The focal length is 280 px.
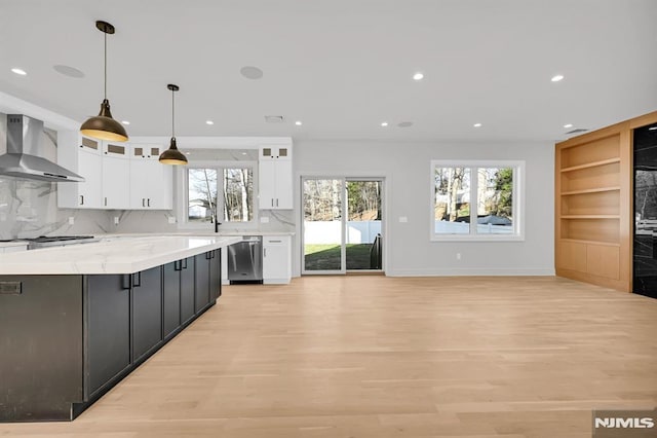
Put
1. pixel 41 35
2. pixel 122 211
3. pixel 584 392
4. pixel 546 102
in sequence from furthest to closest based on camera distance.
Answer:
pixel 122 211
pixel 546 102
pixel 41 35
pixel 584 392

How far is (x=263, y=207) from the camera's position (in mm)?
5352

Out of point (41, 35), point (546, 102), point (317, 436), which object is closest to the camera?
point (317, 436)

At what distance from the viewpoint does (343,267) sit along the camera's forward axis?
580 centimetres

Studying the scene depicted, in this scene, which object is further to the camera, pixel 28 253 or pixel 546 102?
pixel 546 102

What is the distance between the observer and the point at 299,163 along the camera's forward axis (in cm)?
569

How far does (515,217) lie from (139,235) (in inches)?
283

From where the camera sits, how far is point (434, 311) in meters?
3.54

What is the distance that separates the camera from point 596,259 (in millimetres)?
4910

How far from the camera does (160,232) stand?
215 inches

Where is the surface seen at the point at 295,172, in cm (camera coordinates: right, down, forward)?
(-67, -94, 566)

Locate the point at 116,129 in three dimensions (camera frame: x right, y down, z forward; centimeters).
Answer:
(-166, -70, 221)

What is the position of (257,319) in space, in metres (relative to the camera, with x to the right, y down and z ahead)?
(-0.83, 1.16, 3.28)

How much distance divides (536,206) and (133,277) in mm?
6787

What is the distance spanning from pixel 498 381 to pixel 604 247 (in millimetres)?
4515

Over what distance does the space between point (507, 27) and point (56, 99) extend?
5159mm

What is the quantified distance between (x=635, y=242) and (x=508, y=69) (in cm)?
375

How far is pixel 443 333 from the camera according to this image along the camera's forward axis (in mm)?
2838

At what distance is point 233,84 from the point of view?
3.26 m

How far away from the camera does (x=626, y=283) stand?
174 inches

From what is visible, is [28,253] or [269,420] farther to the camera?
[28,253]

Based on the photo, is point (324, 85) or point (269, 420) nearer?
point (269, 420)

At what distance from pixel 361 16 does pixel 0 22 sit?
111 inches
